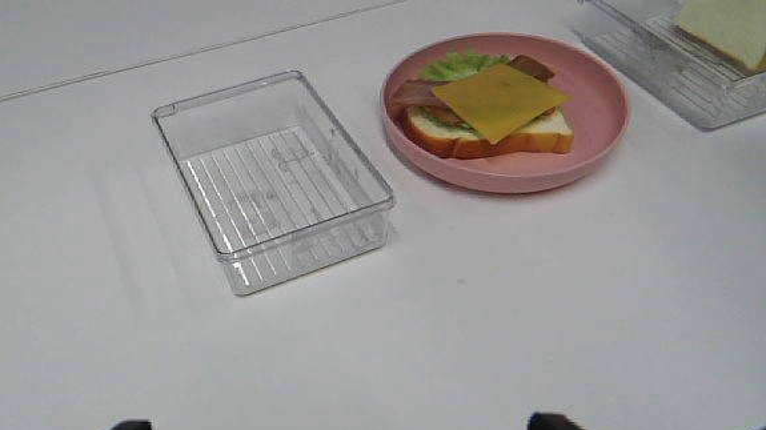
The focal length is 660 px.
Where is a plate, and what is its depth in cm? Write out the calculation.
Pixel: (596, 112)
Edges: (381, 113), (629, 113)
Span in the image = 629 - 381 = 248 px
Actual span ~ 20.5 cm
Depth = focal length * actual span / span in the image = 660 * 20.5 / 248 = 54.6 cm
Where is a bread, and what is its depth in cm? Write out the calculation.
Pixel: (548, 133)
Edges: (405, 132), (573, 135)
Span in the image = sqrt((573 - 405)**2 + (135 - 132)**2) = 168 px
Actual span ~ 13.7 cm
Depth = focal length * actual span / span in the image = 660 * 13.7 / 168 = 53.8 cm
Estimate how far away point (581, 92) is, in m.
0.59
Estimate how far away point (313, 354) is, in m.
0.44
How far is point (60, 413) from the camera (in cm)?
41.4
